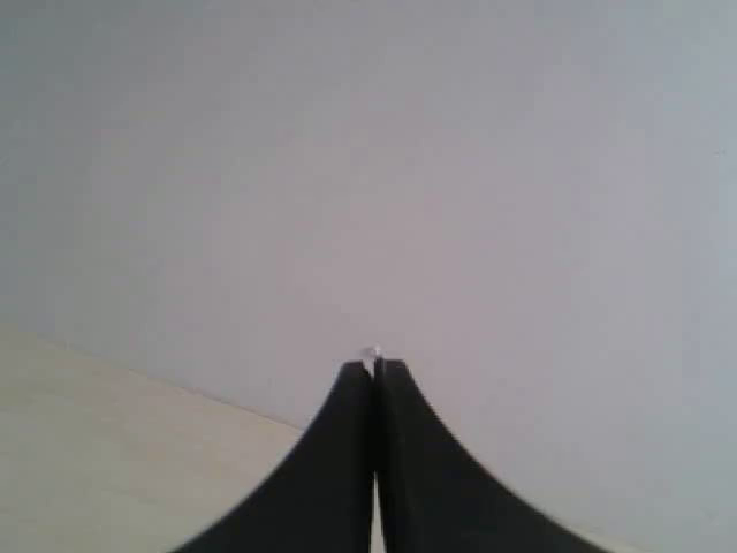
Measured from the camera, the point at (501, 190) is 64.4 cm away.
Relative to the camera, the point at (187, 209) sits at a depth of 63.8 cm.
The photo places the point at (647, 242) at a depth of 67.0 cm.
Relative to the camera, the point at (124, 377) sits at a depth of 66.1 cm.
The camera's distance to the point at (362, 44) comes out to 59.7 cm.
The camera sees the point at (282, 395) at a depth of 70.6 cm.
